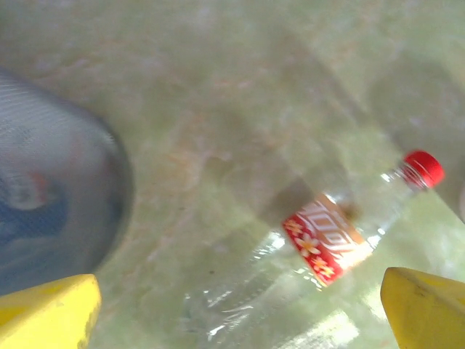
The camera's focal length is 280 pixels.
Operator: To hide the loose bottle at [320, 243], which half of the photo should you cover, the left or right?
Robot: Right.
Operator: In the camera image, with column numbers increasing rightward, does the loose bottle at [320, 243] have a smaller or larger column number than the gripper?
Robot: Larger.
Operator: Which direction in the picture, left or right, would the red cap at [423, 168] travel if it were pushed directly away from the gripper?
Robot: Right.
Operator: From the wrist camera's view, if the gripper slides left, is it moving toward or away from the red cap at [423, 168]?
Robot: Away from.
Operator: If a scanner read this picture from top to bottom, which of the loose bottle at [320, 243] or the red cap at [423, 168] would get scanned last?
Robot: The loose bottle.
